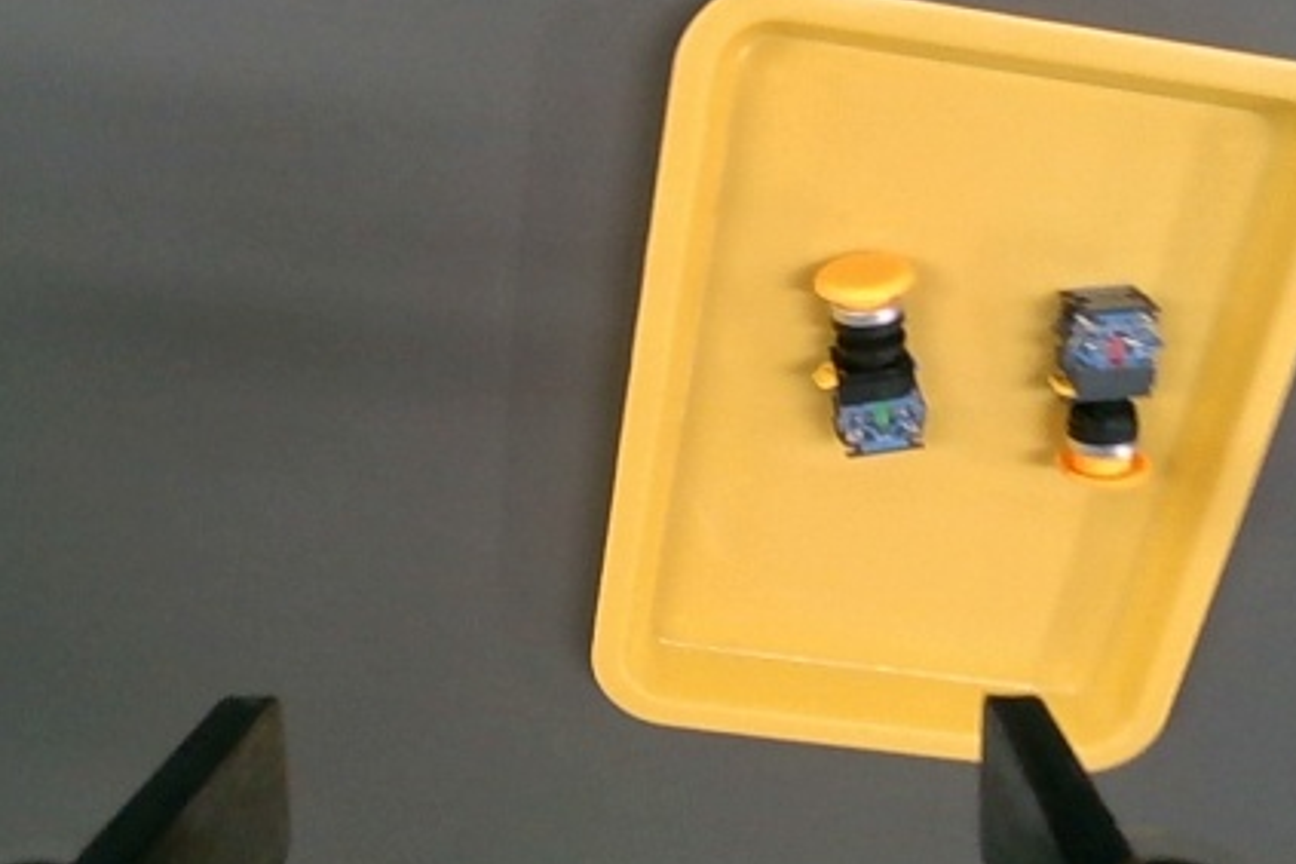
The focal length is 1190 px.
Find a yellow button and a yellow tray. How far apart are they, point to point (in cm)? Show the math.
Yellow button: at (859, 283), depth: about 46.3 cm
Yellow tray: at (798, 589), depth: about 54.8 cm
Offset in the image plane: about 14.0 cm
Depth offset = 54.8 - 46.3 = 8.5 cm
Total distance = sqrt(offset in the image plane^2 + depth offset^2) = sqrt(14.0^2 + 8.5^2) = 16.4 cm
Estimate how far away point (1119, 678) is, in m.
0.553
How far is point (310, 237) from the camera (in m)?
0.490
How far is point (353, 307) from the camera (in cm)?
50.1
